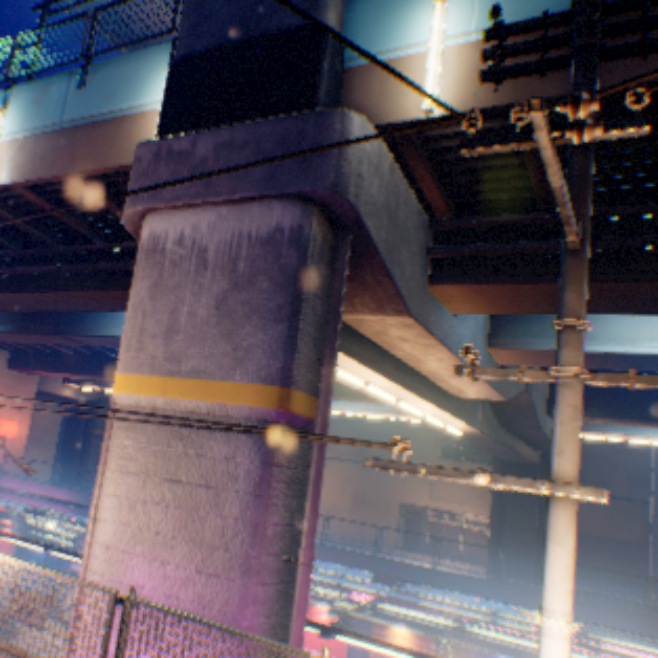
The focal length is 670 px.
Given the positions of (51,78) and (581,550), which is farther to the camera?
(581,550)

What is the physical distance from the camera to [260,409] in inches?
369

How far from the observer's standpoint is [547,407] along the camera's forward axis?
28221mm

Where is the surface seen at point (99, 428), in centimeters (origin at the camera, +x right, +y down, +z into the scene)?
(-1802, 784, 5015)

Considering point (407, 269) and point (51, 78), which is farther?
point (51, 78)

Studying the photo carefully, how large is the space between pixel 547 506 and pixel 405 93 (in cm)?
703

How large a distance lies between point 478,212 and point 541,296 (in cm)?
192

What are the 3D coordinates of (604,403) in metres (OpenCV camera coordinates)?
(9.93, 2.79, 27.56)

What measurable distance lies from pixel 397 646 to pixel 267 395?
29.7 feet

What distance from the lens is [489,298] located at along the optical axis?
1387cm

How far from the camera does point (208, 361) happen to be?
987cm

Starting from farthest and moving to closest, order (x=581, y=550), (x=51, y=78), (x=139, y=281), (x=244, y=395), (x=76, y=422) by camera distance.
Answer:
(x=581, y=550) → (x=76, y=422) → (x=51, y=78) → (x=139, y=281) → (x=244, y=395)

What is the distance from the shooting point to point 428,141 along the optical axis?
11.7 metres

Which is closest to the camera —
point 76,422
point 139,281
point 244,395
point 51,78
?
point 244,395

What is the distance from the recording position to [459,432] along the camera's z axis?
25.0 metres

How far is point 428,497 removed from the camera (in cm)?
5065

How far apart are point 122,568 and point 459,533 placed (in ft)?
140

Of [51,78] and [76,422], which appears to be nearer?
[51,78]

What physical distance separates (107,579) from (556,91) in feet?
30.7

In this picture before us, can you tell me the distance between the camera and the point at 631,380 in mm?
5803

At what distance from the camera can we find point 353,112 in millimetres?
10156

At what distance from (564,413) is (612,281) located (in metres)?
7.23

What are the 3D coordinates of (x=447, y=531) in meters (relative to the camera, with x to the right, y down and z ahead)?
(8.17, 14.76, 51.44)
